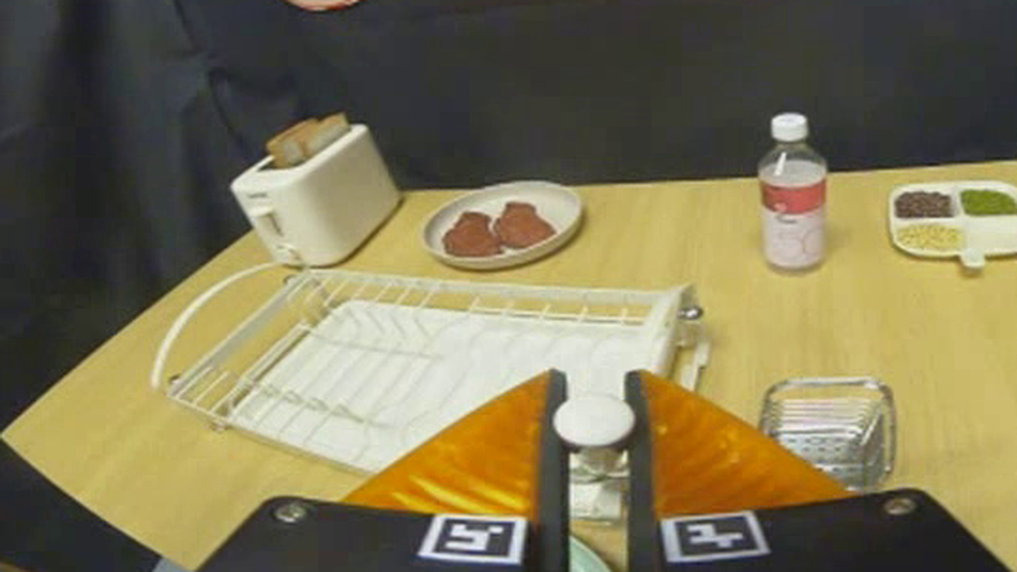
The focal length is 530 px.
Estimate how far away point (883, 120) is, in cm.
60.6
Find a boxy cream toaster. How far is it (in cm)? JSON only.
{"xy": [321, 201], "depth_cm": 61.3}
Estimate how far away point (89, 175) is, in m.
0.676
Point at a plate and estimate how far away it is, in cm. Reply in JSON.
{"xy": [555, 201], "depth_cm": 68.9}
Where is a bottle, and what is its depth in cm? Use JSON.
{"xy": [792, 163], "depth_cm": 42.6}
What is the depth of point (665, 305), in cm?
39.6
